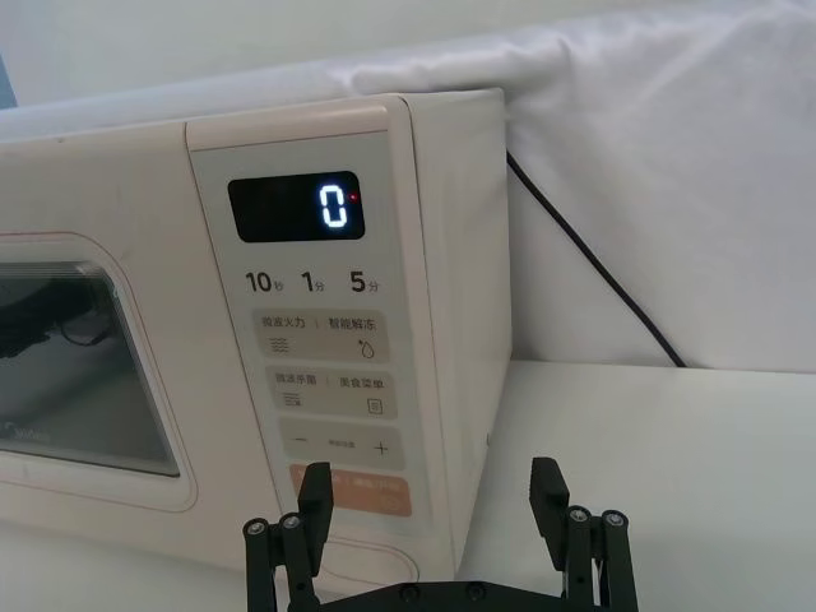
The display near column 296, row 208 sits 18.2 cm from the camera.
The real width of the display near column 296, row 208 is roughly 2.4 cm.
